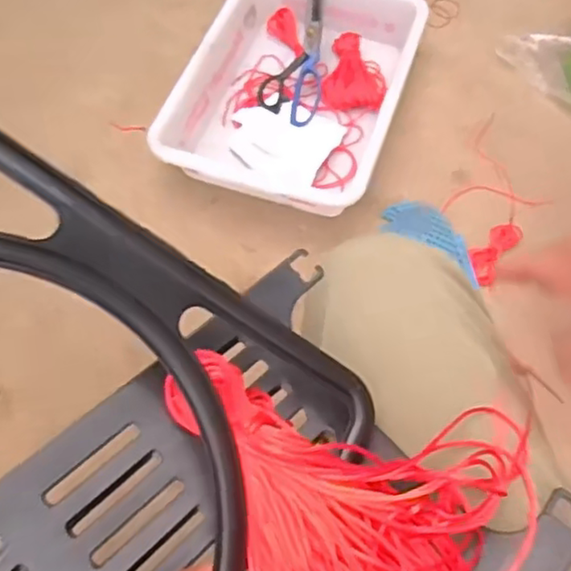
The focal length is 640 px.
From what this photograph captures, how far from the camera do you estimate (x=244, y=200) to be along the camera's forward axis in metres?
0.91

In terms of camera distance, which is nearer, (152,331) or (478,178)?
(152,331)

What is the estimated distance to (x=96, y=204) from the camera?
32.0 centimetres

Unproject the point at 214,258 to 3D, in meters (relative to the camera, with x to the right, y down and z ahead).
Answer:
(-0.097, -0.039, 0.893)

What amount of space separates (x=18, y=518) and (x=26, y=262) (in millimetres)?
129

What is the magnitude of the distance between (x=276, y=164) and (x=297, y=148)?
46 millimetres

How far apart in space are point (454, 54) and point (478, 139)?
0.556 ft

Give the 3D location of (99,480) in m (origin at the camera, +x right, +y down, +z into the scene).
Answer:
(-0.096, 0.100, 0.355)

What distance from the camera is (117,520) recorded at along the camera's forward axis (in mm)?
350

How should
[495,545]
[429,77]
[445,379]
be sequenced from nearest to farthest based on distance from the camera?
1. [495,545]
2. [445,379]
3. [429,77]

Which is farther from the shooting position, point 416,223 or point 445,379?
point 416,223

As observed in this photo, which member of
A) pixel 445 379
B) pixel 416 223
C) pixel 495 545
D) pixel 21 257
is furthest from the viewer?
pixel 416 223

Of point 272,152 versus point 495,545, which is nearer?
point 495,545

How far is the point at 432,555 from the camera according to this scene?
33.8 cm

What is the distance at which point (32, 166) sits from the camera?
31.0 cm

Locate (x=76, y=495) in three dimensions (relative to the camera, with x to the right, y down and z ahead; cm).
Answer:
(-10.6, 10.6, 34.9)

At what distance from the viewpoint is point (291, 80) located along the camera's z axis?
980 millimetres

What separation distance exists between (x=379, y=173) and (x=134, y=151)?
348 mm

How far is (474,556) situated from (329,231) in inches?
23.94

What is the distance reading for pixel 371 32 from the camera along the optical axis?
1.01m

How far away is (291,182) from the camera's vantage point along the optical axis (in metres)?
0.88

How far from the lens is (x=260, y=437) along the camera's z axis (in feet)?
1.09

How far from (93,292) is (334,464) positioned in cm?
14.7
